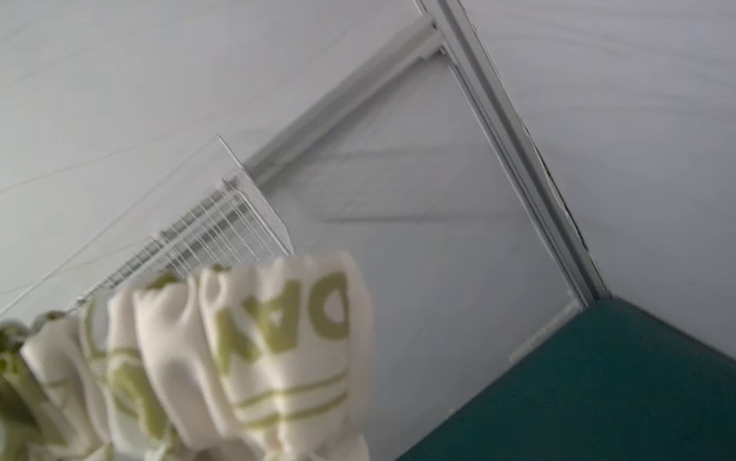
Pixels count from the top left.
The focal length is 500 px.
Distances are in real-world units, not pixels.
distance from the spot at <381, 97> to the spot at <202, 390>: 52 cm.
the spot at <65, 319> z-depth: 10 cm.
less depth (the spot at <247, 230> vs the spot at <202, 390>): The spot at <202, 390>.
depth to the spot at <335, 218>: 59 cm.
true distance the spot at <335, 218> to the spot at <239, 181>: 12 cm.
